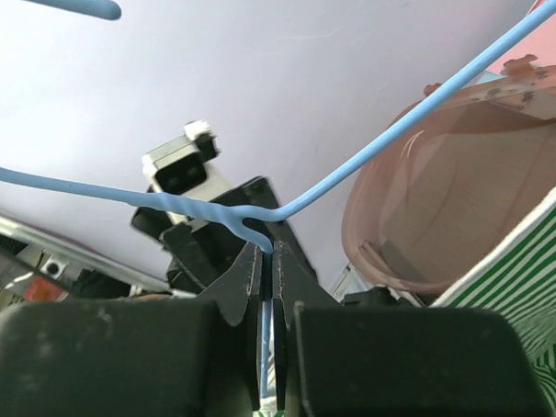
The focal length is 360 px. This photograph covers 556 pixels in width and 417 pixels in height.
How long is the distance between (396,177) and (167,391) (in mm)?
772

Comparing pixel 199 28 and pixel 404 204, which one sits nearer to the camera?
pixel 199 28

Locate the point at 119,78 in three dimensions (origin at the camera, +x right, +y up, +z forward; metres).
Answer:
(-0.286, 0.235, 0.644)

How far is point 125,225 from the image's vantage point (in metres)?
0.734

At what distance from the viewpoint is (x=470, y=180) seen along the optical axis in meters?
0.620

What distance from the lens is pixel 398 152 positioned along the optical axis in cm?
74.8

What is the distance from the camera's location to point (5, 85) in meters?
0.621

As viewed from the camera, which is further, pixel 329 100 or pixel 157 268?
pixel 157 268

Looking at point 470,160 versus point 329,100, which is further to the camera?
point 329,100

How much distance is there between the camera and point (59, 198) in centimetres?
69.7

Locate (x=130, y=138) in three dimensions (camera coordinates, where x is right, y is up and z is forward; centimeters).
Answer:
(-28.3, 13.4, 68.2)

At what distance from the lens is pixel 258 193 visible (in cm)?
29.6

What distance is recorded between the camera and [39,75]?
62.2 centimetres

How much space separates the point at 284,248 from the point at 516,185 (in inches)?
21.18

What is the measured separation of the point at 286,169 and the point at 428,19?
40.1cm

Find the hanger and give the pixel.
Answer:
(201, 207)

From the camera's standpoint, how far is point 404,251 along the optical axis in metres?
0.693

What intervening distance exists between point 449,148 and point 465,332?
0.738m
